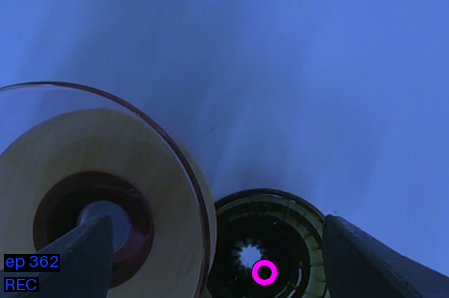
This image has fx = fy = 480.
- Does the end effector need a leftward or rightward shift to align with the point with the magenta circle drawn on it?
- Right
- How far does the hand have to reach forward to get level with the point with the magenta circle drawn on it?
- 8.5 centimeters
